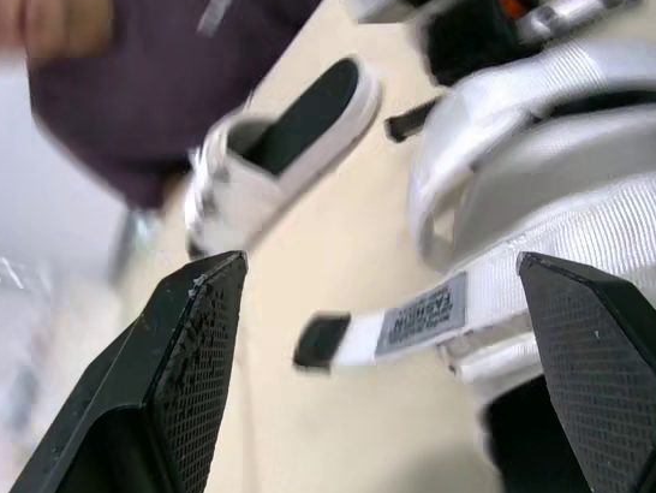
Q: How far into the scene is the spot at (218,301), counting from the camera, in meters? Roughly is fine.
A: 0.08 m.
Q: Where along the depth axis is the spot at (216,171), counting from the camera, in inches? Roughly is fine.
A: 15 in.
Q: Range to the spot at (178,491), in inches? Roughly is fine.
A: 3 in.
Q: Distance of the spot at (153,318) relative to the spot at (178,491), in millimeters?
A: 24 mm.
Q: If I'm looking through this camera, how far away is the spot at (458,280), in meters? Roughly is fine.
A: 0.15 m.
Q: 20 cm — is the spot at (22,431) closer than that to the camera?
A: No.
